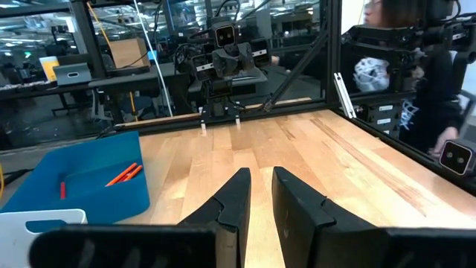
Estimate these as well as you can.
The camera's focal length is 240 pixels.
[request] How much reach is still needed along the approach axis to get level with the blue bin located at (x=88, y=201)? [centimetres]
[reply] About 19.5 cm.
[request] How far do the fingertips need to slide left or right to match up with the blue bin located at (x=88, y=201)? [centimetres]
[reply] It comes to 23.0 cm to the left.
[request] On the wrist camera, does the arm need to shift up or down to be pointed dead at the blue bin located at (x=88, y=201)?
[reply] Go down to aim at the blue bin located at (x=88, y=201).
